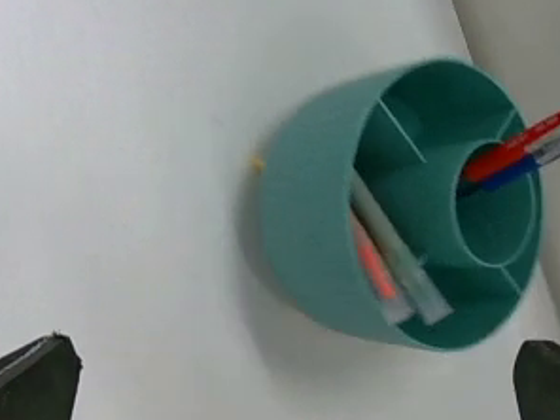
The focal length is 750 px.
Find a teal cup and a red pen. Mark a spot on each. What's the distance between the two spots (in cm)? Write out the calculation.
Teal cup: pixel (345, 129), depth ≈ 34.4 cm
Red pen: pixel (509, 150), depth ≈ 35.0 cm
Gap across the image ≈ 7.8 cm
Depth gap = 35.0 - 34.4 = 0.6 cm
Straight-line distance = sqrt(gap across the image^2 + depth gap^2) = sqrt(7.8^2 + 0.6^2) = 7.8 cm
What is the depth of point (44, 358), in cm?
13.5
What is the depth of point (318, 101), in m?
0.39
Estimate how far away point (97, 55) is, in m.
0.36
